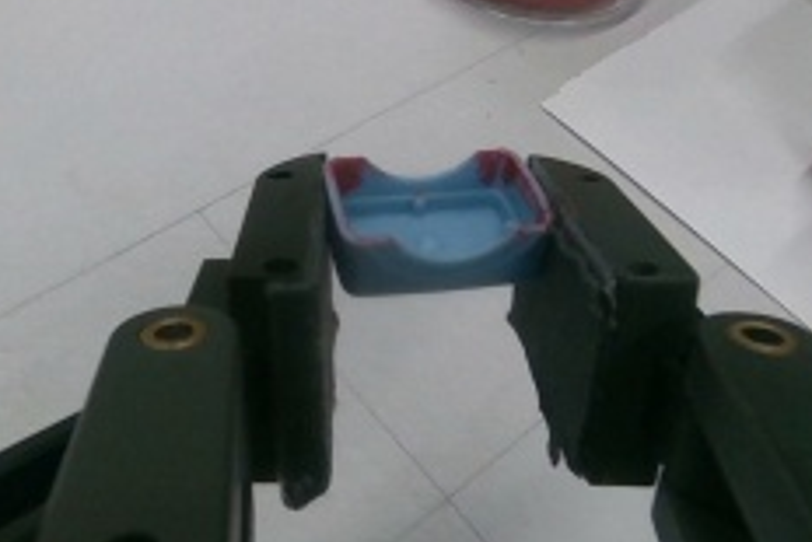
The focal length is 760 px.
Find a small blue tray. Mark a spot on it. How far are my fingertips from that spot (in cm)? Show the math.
Where the fingertips would meet: at (408, 261), depth ≈ 10.8 cm
Small blue tray: at (432, 232), depth ≈ 8.6 cm
Forward = object depth − fingertip depth = 8.6 − 10.8 = -2.2 cm
Right of the fingertips ≈ 0.2 cm
Down from the fingertips ≈ -0.2 cm
Distance = √(forward² + right² + down²) = √((-2.2)² + 0.2² + (-0.2)²) = 2.2 cm
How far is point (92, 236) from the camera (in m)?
0.183
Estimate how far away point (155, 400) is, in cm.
6.5
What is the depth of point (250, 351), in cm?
7.7
